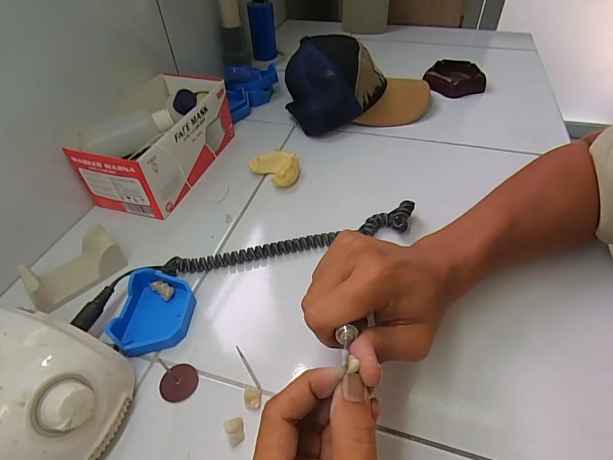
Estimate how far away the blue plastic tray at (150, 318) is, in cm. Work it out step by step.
Edge pixels: (167, 274), (128, 357)
Physical size ≈ 8.5 cm
Apparent size = sqrt((167 - 128)^2 + (357 - 274)^2) = 92 px
Focal length ≈ 360 px
Distance from the camera = focal length * physical size / apparent size = 360 * 8.5 / 92 = 33.3 cm
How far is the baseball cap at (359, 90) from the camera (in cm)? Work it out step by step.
Edge pixels: (285, 85), (429, 86)
Physical size ≈ 22.5 cm
Apparent size = sqrt((429 - 285)^2 + (86 - 85)^2) = 144 px
Distance from the camera = focal length * physical size / apparent size = 360 * 22.5 / 144 = 56.2 cm
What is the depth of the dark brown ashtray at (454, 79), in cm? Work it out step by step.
Edge pixels: (422, 77), (486, 82)
Physical size ≈ 11.4 cm
Apparent size = sqrt((486 - 422)^2 + (82 - 77)^2) = 64 px
Distance from the camera = focal length * physical size / apparent size = 360 * 11.4 / 64 = 64.1 cm
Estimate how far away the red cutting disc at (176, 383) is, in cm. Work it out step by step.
Edge pixels: (159, 383), (198, 383)
Physical size ≈ 3.2 cm
Apparent size = 198 - 159 = 39 px
Distance from the camera = focal length * physical size / apparent size = 360 * 3.2 / 39 = 29.5 cm
